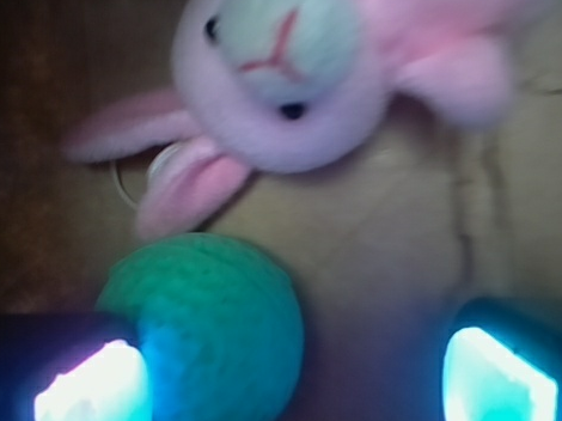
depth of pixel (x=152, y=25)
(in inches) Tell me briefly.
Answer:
Pixel (x=152, y=25) is at a depth of 3.4 inches.
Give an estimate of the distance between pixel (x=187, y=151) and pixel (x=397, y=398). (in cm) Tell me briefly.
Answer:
The 3D distance between pixel (x=187, y=151) and pixel (x=397, y=398) comes to 7.2 centimetres.
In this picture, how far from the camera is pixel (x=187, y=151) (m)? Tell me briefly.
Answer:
From the lens, pixel (x=187, y=151) is about 0.077 metres away.
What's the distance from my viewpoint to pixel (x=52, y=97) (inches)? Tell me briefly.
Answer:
Pixel (x=52, y=97) sits 3.4 inches from the camera.
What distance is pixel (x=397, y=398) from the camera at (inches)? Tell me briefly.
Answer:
From the lens, pixel (x=397, y=398) is about 3.5 inches away.
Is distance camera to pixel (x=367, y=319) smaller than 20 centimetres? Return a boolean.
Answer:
true
